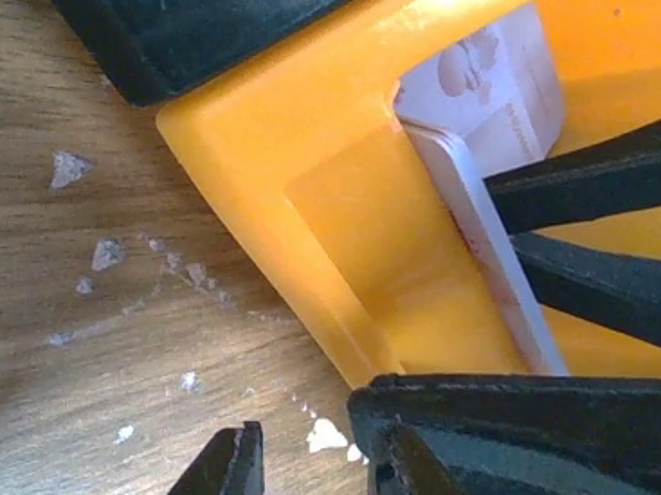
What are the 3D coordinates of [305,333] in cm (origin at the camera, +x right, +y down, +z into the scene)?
(-0.6, 1.9, 15.3)

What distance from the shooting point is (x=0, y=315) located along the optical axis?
10.0cm

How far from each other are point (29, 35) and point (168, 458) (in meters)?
0.07

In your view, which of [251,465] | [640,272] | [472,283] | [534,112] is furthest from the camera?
[534,112]

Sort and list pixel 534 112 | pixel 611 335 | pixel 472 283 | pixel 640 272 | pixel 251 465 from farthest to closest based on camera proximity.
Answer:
pixel 534 112
pixel 611 335
pixel 640 272
pixel 472 283
pixel 251 465

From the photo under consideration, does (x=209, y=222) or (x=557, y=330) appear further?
(x=557, y=330)

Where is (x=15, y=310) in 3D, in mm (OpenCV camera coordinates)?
(-46, 9, 102)

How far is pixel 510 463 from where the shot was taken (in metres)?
0.09

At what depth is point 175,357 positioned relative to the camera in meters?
0.12

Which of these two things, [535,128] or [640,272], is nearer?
[640,272]

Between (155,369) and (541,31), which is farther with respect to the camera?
(541,31)

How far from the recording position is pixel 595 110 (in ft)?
0.76

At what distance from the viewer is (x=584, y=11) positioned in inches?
8.83

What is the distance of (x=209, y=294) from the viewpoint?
132 millimetres

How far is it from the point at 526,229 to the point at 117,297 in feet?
0.24

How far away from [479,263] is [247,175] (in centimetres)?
4.2

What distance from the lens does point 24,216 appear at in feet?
0.34

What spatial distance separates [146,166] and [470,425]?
6.8 centimetres

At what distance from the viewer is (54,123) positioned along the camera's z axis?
0.11 meters

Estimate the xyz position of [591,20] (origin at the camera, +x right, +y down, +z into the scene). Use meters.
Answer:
(0.084, -0.073, 0.225)

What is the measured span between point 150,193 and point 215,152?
0.04 meters

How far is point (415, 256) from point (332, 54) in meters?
0.04

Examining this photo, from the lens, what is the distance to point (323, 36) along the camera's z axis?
0.274ft
